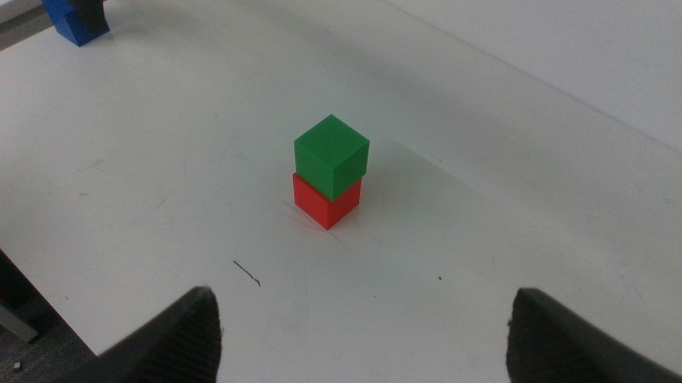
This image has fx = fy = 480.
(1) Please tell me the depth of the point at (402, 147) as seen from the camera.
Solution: 57.1 centimetres
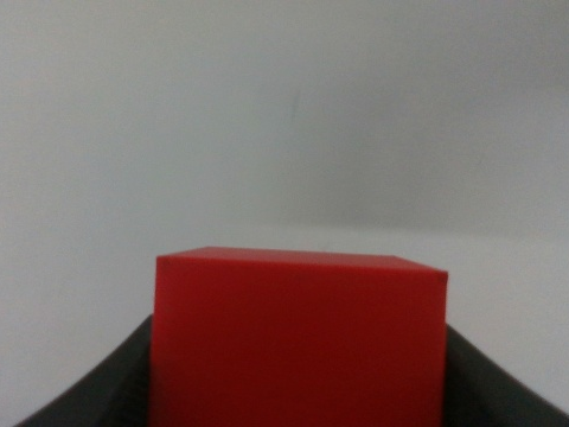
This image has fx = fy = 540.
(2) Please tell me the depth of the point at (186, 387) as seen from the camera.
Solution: 9.5 centimetres
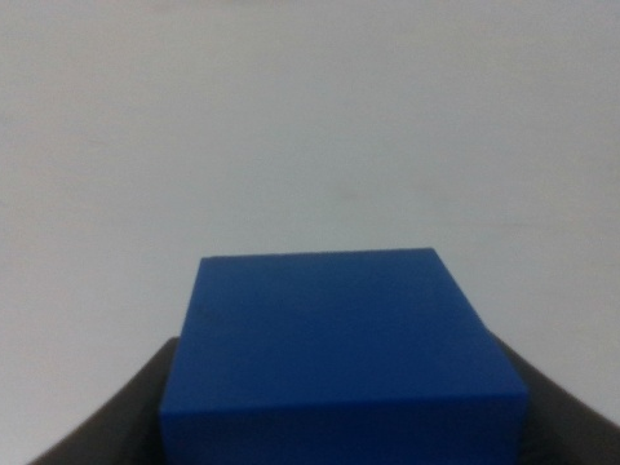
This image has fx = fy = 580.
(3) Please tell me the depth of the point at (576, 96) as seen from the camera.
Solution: 25.5 centimetres
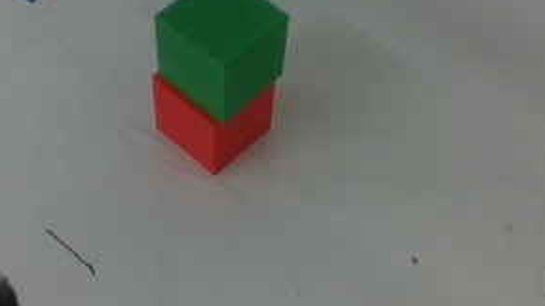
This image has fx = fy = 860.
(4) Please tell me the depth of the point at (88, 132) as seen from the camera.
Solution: 51.6 centimetres
